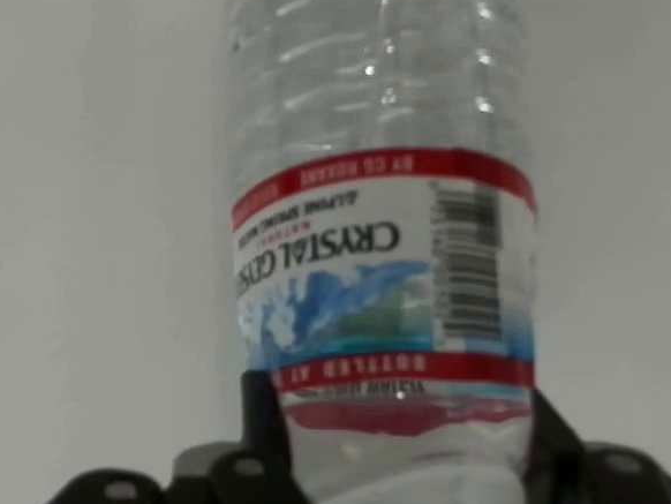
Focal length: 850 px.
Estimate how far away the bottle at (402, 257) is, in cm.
17.3
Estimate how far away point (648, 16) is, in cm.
24.0
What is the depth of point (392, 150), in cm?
16.2
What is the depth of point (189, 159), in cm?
21.7
